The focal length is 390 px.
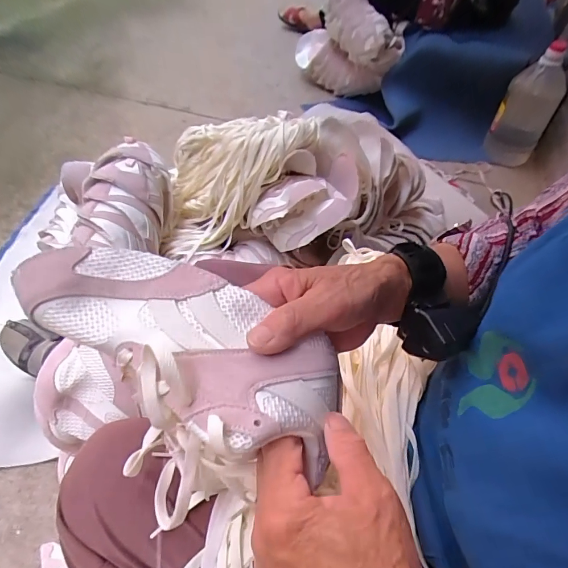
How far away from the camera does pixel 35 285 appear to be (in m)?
0.251

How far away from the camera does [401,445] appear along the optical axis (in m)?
0.325

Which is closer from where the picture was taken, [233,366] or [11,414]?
[233,366]

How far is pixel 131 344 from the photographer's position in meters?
0.237

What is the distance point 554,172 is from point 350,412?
1.392m

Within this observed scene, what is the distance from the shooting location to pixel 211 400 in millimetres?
212

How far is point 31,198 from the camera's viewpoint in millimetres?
1132

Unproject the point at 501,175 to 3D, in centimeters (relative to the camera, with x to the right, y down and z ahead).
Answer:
(75.5, -37.5, 135.1)

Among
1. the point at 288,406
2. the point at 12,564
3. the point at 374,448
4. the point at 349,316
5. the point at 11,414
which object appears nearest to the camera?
the point at 288,406

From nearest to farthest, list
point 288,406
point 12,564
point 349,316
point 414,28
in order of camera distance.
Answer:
point 288,406
point 349,316
point 12,564
point 414,28

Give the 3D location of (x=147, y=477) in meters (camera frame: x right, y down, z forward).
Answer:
(-0.102, 0.145, 0.288)

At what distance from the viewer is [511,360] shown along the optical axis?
25.5 centimetres

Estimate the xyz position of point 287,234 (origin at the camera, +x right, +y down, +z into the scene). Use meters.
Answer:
(0.006, -0.096, 0.765)

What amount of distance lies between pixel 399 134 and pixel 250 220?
0.920 meters

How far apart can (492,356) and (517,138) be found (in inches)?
54.09

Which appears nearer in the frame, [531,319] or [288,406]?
[288,406]

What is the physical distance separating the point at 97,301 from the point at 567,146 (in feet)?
5.282

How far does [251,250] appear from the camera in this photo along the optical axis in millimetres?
855

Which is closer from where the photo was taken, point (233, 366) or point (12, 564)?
point (233, 366)

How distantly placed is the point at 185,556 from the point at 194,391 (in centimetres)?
15.5

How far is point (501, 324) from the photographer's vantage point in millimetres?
268

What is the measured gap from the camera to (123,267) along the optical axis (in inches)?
10.14

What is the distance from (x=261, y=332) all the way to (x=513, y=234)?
0.252 meters
